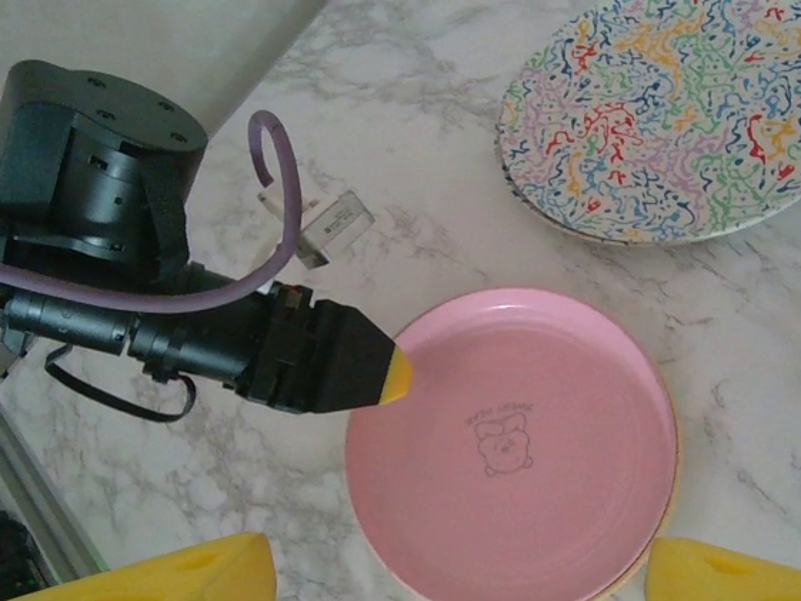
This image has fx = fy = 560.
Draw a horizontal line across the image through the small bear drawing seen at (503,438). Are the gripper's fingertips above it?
No.
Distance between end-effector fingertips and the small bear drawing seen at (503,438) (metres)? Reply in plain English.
Straight-line range from the fingertips to the small bear drawing seen at (503,438): 0.265 m.
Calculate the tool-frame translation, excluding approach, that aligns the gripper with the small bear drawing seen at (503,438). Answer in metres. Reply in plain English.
To line the gripper up with the small bear drawing seen at (503,438) in its own frame, it should move 0.026 m to the right and 0.129 m down.
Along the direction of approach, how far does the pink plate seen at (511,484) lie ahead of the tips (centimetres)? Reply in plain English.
The fingertips would come level with the pink plate seen at (511,484) after a forward move of 20.8 cm.
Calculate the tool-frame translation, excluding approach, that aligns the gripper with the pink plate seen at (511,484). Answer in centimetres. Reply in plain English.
Aligning the claw with the pink plate seen at (511,484) in the gripper's own frame takes 3.1 cm to the right and 14.8 cm down.
